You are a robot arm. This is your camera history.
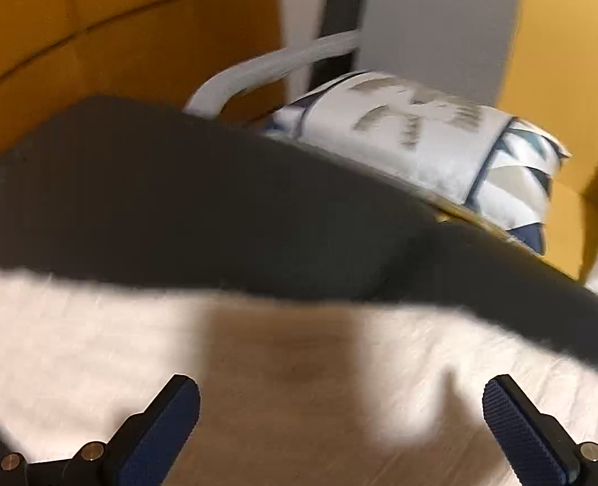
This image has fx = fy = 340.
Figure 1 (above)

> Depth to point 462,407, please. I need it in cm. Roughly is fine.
12 centimeters
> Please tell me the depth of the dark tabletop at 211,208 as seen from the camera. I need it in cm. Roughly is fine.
27 centimeters
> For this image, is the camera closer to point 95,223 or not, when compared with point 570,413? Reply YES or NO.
NO
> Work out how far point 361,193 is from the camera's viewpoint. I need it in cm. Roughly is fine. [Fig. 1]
26 centimeters
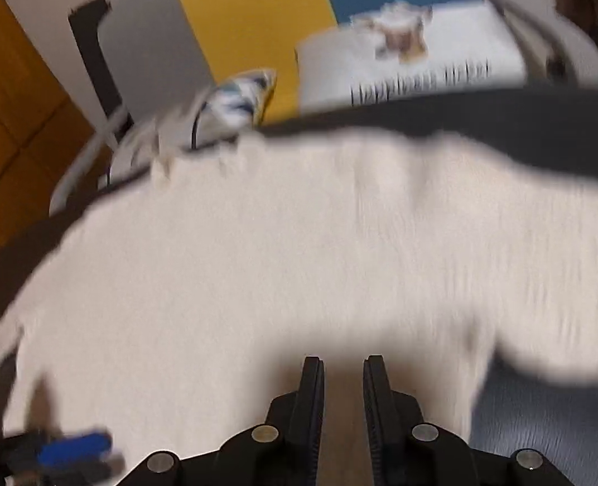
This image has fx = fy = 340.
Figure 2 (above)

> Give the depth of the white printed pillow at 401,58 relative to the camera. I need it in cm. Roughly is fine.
57 centimeters
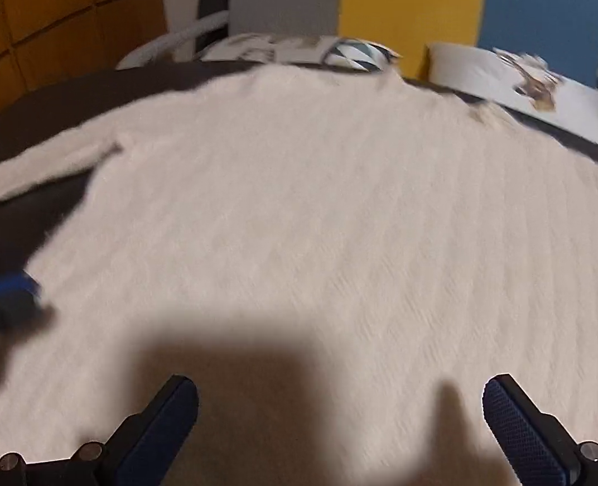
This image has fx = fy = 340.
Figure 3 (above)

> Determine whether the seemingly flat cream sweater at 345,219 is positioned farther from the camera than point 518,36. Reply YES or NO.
NO
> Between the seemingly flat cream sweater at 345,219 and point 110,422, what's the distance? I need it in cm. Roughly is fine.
15 centimeters
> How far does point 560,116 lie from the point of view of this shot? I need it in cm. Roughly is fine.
53 centimeters
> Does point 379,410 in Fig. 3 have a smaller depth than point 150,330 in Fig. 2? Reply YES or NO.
YES
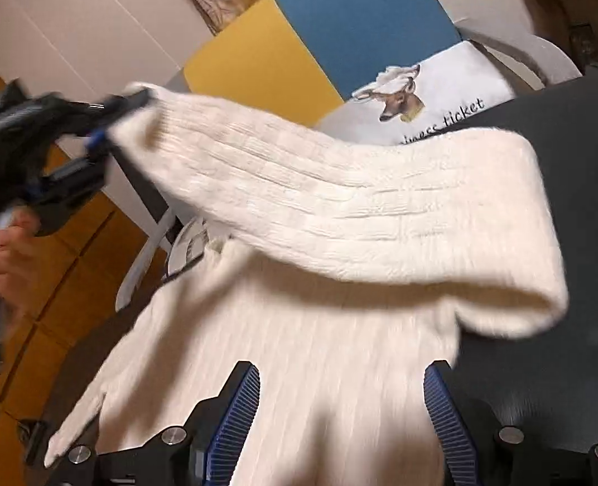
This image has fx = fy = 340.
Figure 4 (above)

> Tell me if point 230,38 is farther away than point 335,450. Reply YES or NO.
YES
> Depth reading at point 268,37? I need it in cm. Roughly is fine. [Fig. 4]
85 centimeters
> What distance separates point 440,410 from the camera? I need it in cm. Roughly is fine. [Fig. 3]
11 centimeters
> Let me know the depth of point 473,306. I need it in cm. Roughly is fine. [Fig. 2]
15 centimeters
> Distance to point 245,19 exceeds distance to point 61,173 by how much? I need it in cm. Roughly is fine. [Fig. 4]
65 centimeters
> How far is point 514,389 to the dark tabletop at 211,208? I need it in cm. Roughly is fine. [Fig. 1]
24 centimeters
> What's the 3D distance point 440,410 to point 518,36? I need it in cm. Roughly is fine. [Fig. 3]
96 centimeters
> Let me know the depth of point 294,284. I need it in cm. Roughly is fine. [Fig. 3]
15 centimeters
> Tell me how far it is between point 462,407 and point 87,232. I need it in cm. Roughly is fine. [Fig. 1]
31 centimeters
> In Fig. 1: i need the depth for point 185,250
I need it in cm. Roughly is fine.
24 centimeters
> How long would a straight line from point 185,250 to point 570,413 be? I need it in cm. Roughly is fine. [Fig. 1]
25 centimeters
